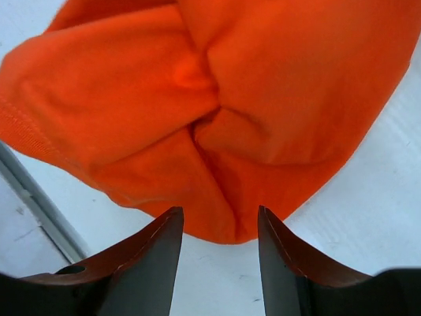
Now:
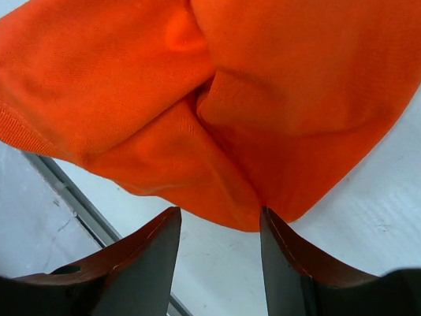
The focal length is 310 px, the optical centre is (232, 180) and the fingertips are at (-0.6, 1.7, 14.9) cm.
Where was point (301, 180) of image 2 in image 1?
[271, 202]
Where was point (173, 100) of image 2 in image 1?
[178, 126]
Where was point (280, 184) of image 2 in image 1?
[253, 204]
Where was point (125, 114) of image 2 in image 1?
[137, 133]
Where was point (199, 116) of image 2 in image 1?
[196, 141]
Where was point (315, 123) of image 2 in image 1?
[289, 156]
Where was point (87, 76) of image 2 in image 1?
[105, 97]
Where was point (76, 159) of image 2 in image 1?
[82, 167]
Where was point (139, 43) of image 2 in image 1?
[153, 77]
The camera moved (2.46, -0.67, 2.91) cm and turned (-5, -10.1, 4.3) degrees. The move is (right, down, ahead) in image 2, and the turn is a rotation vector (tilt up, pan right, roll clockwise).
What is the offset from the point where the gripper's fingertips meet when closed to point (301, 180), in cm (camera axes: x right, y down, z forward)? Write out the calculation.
Match in image 1: (271, 202)
Lens distortion: small
Corrected for the turn = (271, 202) rotated by (5, 10.1, -4.3) degrees = (329, 170)
Disparity in x = 329 - 301 = 28 px
Pixels from centre = 329 - 232 = 97 px
Depth = (focal length × move right - pixels from centre × move ahead) / disparity = (310 × 2.46 - 97 × 2.91) / 28 = (762.6 - 282.27) / 28 = 480.33 / 28 = 17.2 cm
Right of the camera = (x - centre x) × depth / focal length = (301 - 232) × 17.2 / 310 = 3.8 cm
Down from the camera = (y - centre y) × depth / focal length = (180 - 180) × 17.2 / 310 = 0.0 cm
From the fingertips = (right, down, depth) - fingertips = (3.8, 0.0, 17.2) - (-0.6, 1.7, 14.9) = (4.4, -1.7, 2.3) cm
Between the fingers? no
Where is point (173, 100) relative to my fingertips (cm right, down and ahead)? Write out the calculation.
Match in image 1: (178, 126)
Lens distortion: small
Corrected for the turn = (178, 126) rotated by (5, 10.1, -4.3) degrees = (228, 101)
Disparity in x = 228 - 173 = 55 px
Pixels from centre = 228 - 232 = -4 px
Depth = (focal length × move right - pixels from centre × move ahead) / disparity = (310 × 2.46 - (-4) × 2.91) / 55 = (762.6 - (-11.64)) / 55 = 774.24 / 55 = 14.1 cm
Right of the camera = (x - centre x) × depth / focal length = (173 - 232) × 14.1 / 310 = -2.7 cm
Down from the camera = (y - centre y) × depth / focal length = (100 - 180) × 14.1 / 310 = -3.6 cm
From the fingertips = (right, down, depth) - fingertips = (-2.7, -3.6, 14.1) - (-0.6, 1.7, 14.9) = (-2.1, -5.3, -0.8) cm
Between the fingers? no
